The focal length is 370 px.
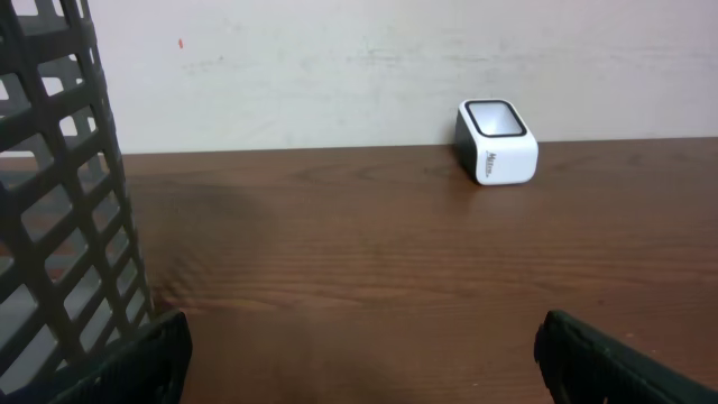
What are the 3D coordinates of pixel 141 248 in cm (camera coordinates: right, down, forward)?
(-22.7, 4.7, 37.5)

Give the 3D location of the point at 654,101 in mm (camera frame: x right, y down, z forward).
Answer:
(487, -168, 597)

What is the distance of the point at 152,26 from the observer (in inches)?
19.17

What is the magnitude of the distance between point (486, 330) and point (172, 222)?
0.349 metres

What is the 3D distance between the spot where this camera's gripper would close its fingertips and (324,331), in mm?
208

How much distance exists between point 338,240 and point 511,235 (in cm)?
19.2

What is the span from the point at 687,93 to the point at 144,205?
0.839 m

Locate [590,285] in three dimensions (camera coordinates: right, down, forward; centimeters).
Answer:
(21.6, 7.8, 34.0)

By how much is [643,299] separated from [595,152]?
352 mm

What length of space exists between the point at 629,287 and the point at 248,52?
53.4 centimetres

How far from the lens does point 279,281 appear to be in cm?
33.7

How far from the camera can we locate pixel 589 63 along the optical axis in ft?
1.839

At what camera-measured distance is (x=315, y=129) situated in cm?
57.8

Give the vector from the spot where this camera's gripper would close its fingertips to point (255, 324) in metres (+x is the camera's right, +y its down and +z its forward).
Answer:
(-0.085, 0.065, 0.199)

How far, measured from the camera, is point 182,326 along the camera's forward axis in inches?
3.77

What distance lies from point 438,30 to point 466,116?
135 millimetres

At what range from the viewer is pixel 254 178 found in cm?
50.4

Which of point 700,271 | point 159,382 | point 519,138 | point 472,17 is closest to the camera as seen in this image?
point 159,382

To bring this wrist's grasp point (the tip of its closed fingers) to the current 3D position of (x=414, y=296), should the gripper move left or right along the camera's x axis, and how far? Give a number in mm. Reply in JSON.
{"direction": "right", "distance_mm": 48}

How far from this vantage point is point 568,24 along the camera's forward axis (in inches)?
20.87

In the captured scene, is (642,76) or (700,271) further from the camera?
(642,76)

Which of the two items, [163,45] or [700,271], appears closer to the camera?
[700,271]

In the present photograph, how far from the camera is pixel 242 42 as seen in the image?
0.505 m

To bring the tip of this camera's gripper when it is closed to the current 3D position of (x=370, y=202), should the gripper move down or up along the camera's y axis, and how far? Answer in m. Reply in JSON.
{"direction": "up", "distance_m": 0.034}

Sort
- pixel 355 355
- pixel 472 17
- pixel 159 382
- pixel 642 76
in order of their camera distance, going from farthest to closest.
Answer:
pixel 642 76
pixel 472 17
pixel 355 355
pixel 159 382

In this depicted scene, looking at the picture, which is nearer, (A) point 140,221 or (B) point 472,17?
(A) point 140,221

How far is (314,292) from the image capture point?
326 millimetres
